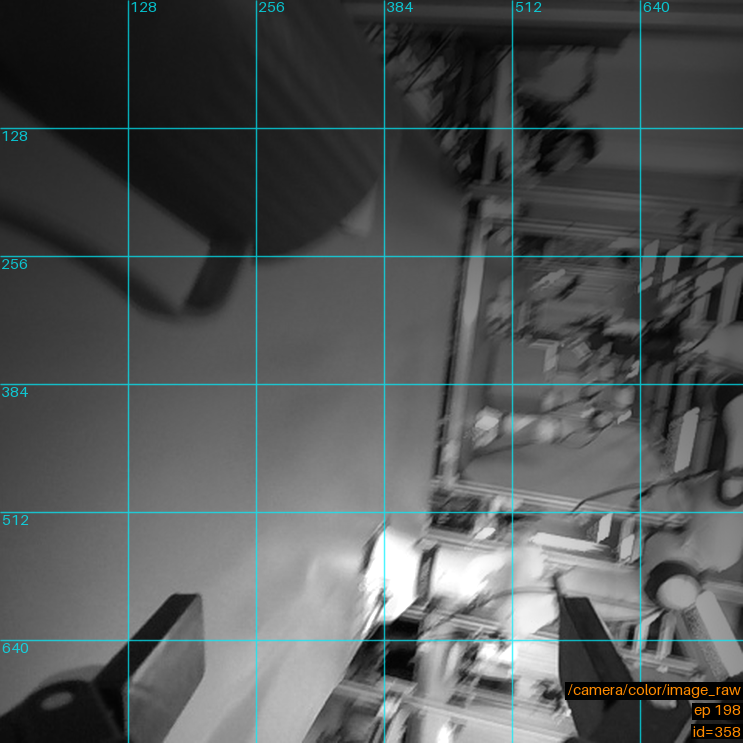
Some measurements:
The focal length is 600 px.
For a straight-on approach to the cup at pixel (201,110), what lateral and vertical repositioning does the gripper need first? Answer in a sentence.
Translate 3.9cm to the left and 12.4cm up.

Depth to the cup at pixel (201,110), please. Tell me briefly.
Maybe 13.3cm.

